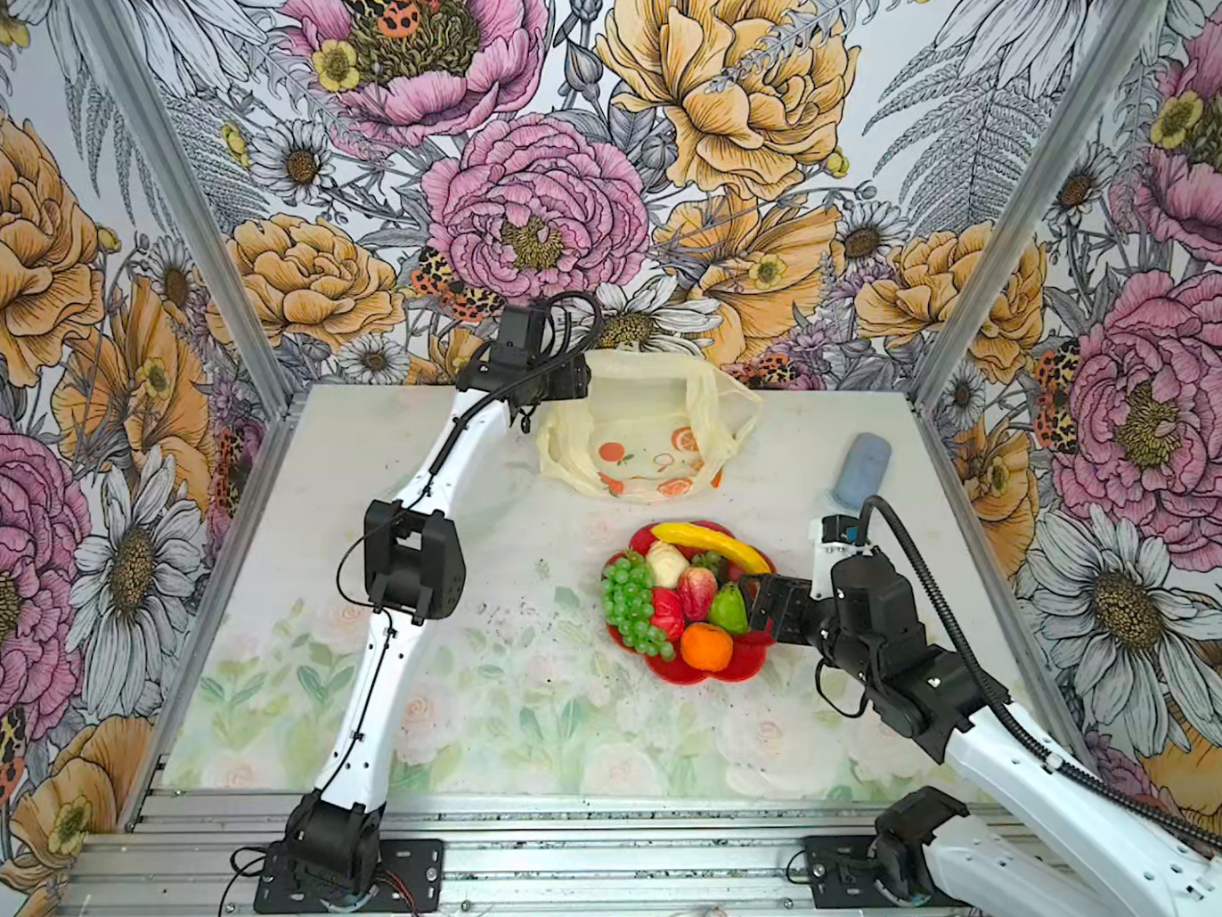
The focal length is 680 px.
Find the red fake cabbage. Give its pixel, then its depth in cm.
(668, 614), 89.4 cm
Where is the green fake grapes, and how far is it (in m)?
(628, 583), 0.890 m
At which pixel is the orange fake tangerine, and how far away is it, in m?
(704, 645), 0.876 m
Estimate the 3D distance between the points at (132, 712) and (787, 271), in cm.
112.2
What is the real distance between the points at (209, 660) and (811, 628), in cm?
78.2
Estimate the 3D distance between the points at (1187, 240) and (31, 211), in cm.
123.9
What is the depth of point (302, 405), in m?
1.24
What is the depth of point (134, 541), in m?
0.87
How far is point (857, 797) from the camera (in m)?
0.81
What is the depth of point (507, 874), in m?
0.77
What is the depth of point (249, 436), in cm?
118.6
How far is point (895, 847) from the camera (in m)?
0.67
